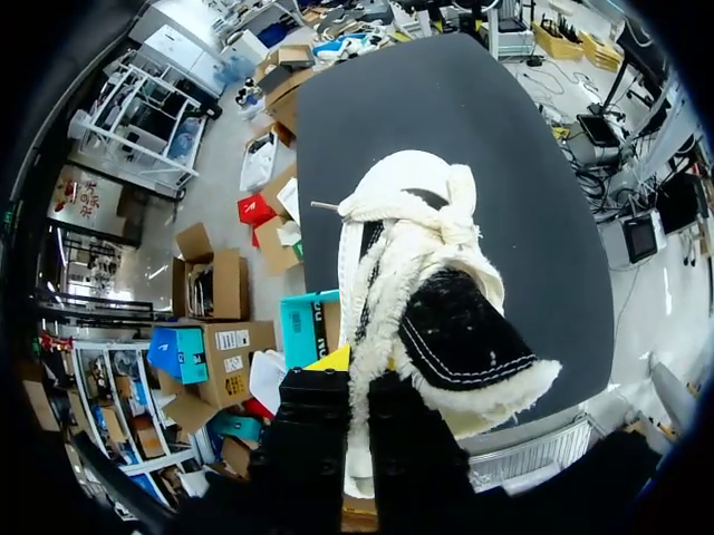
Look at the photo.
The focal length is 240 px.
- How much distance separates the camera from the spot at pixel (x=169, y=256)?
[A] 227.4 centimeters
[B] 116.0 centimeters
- A
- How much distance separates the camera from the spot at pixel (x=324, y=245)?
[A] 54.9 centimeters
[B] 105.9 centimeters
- A
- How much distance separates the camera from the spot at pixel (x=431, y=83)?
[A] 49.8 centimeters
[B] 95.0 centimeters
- A
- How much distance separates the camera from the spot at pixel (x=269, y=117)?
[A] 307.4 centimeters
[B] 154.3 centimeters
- B
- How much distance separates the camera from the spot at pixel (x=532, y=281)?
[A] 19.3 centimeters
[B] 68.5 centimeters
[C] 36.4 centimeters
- C
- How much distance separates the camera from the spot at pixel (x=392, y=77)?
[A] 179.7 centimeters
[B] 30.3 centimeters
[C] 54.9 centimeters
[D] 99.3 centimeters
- C
